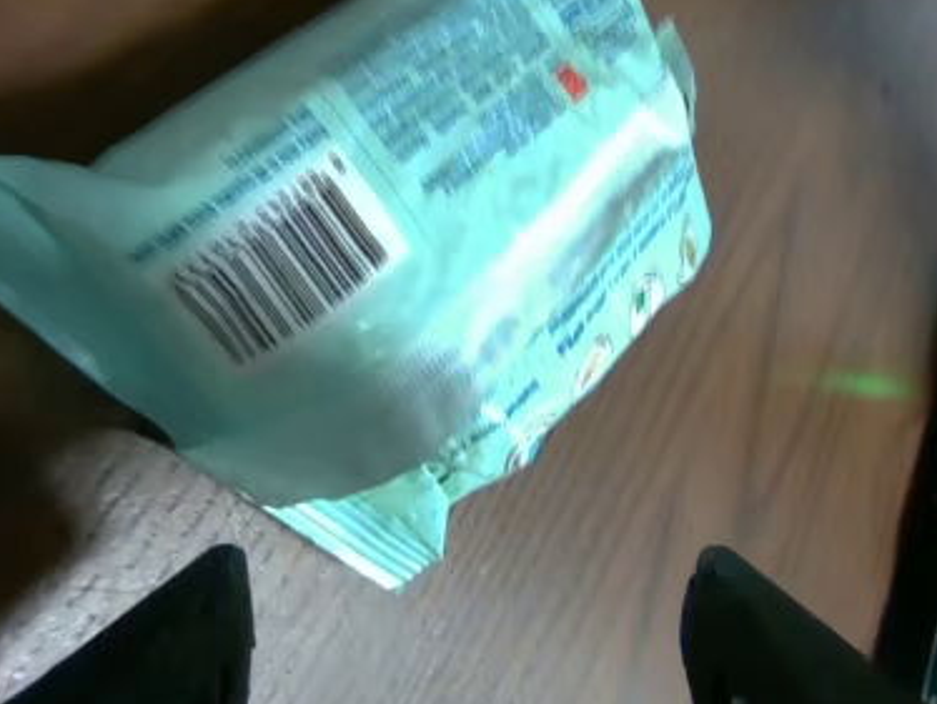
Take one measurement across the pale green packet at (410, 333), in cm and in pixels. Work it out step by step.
True span ~ 6.8 cm
Edge pixels: (268, 54), (487, 485)
Apparent span = sqrt((487 - 268)**2 + (485 - 54)**2) = 483 px
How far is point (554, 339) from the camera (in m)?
0.120
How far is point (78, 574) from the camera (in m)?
0.101
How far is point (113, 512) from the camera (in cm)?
10.4
